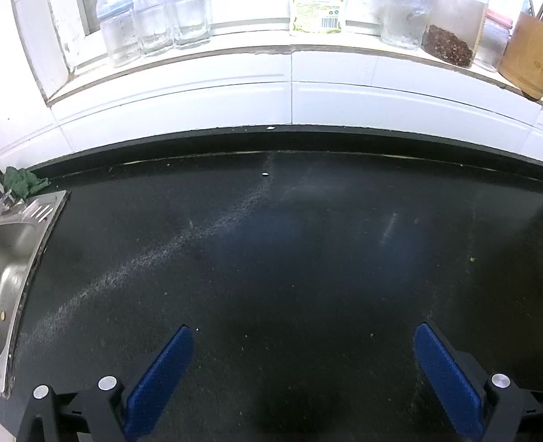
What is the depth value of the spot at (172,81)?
Around 36 centimeters.
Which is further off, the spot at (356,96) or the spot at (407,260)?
The spot at (356,96) is further.
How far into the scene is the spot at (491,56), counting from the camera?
It's roughly 29 centimeters from the lens.
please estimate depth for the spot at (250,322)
The depth is 27 centimeters.
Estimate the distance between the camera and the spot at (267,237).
Estimated at 33 centimeters.
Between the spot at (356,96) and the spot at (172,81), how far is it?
Straight line: 27 centimeters.
